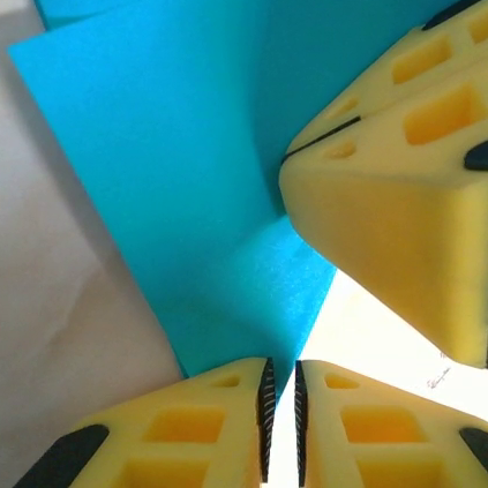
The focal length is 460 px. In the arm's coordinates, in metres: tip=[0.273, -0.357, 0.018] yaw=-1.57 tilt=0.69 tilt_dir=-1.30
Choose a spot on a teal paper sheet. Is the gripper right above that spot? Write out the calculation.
Teal paper sheet: at (175, 96)
Going straight down, the gripper lands at: (279, 377)
Gap right in the image ≈ -0.020 m
Gap up in the image ≈ 0.057 m
Image right, in the arm's axes = (cos(yaw), sin(yaw)) = (cos(-1.57), sin(-1.57)) = (0.001, -1.000)
Image up, in the arm's axes = (-sin(yaw), cos(yaw)) = (1.000, 0.001)
Move = gap right · image right + gap up · image up = -0.020 · (0.001, -1.000) + 0.057 · (1.000, 0.001) = (0.057, 0.020) m
Goal = tip + move = (0.273, -0.357) + (0.057, 0.020) = (0.330, -0.337) m
Distance to move = √(0.057² + 0.020²) = 0.060 m
Lined up (within 0.02 m)? 0.060 ≥ 0.02, so no
